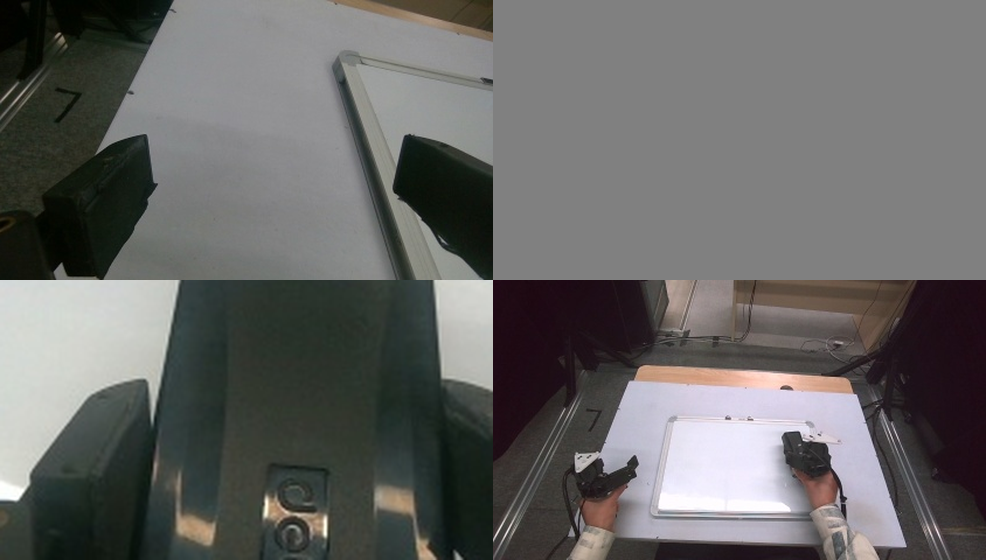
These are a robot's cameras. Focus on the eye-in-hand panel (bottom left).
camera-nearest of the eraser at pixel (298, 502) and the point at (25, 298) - the eraser at pixel (298, 502)
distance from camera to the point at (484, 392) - 9.4 cm
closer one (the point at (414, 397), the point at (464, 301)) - the point at (414, 397)
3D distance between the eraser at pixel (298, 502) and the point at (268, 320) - 3.4 cm
